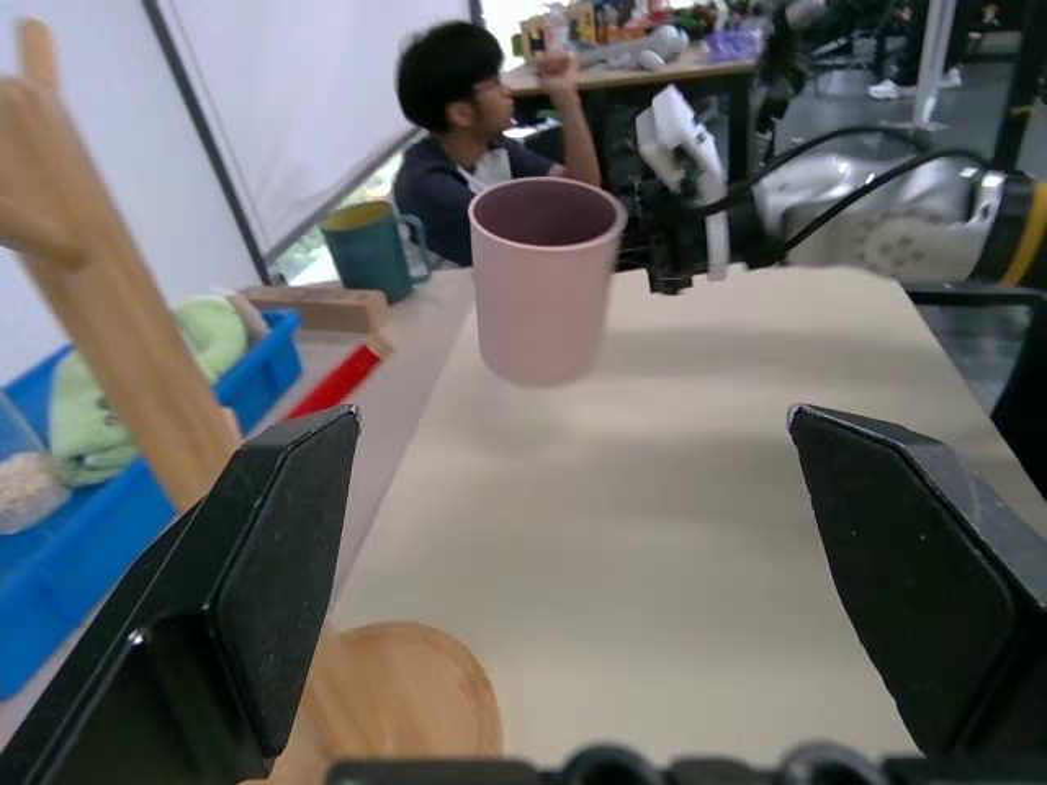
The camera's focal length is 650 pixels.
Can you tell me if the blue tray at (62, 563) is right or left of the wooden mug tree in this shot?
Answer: left
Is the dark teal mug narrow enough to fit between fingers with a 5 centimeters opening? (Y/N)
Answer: N
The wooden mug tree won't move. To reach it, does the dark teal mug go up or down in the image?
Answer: down
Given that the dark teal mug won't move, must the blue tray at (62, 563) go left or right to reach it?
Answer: right
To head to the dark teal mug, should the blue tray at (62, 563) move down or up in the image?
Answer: up
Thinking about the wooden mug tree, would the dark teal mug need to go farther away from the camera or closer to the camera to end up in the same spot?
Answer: closer
